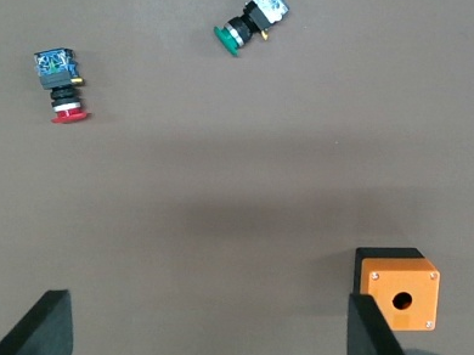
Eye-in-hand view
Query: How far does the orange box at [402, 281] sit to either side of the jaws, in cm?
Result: 18.5 cm right
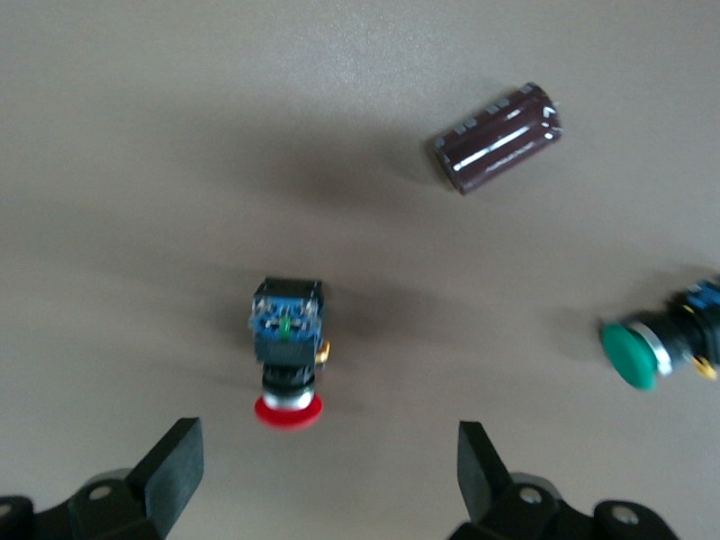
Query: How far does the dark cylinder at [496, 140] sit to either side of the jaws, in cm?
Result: 7.1 cm right
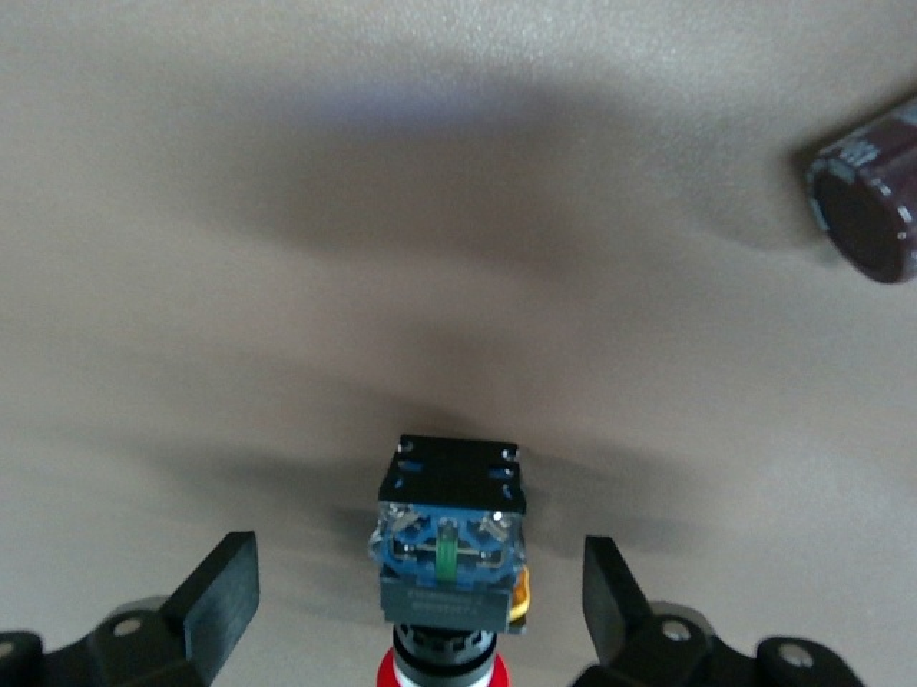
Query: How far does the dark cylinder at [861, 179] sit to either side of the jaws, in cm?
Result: 8.2 cm right
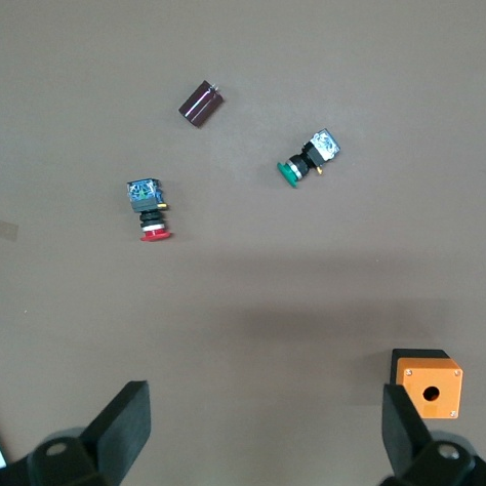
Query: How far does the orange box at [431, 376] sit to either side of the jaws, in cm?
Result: 18.9 cm right
